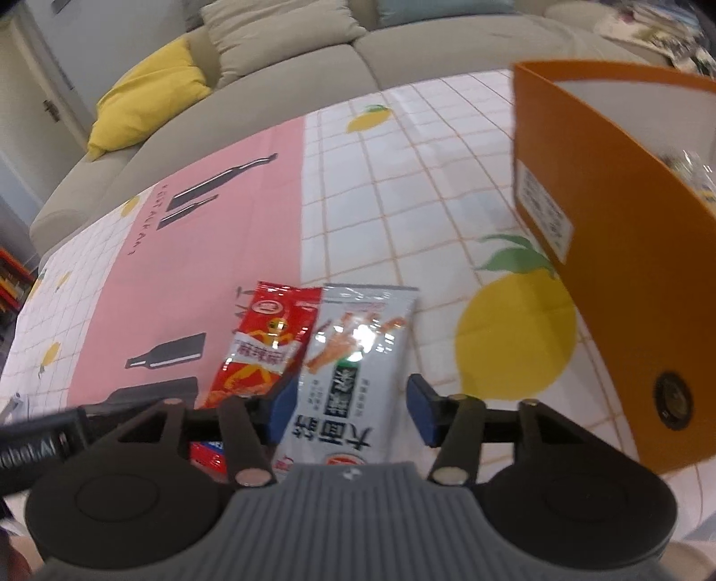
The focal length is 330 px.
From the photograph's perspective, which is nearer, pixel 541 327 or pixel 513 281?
pixel 541 327

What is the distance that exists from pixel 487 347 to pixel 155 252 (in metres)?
0.368

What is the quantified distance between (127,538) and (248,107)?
0.712 metres

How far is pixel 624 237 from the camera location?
0.108m

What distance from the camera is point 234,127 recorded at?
534mm

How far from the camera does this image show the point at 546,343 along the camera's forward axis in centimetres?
16.7

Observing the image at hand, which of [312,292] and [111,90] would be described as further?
[111,90]

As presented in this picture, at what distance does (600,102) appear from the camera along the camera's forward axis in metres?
0.153

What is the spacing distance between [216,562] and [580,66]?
0.881ft

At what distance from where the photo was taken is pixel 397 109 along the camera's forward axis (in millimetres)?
383

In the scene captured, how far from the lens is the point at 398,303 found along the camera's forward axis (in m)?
0.209

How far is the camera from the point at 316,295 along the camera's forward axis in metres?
0.229

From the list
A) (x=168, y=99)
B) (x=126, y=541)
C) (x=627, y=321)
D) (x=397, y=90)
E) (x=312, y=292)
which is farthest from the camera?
(x=168, y=99)

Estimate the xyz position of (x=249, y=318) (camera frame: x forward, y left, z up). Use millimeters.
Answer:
(228, 73, -12)

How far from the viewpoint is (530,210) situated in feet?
0.663

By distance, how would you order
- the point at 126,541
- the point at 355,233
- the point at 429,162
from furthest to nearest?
the point at 429,162
the point at 355,233
the point at 126,541

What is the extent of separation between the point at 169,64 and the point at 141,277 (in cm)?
96.5

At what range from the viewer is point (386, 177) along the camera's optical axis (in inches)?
11.62

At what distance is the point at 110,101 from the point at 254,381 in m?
1.229

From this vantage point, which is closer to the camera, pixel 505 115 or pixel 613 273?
pixel 613 273

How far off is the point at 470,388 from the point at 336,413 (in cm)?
7.3

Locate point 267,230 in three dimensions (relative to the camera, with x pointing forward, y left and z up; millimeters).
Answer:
(300, 79, 66)

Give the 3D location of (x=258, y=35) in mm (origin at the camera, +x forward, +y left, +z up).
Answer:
(711, 271, 769)
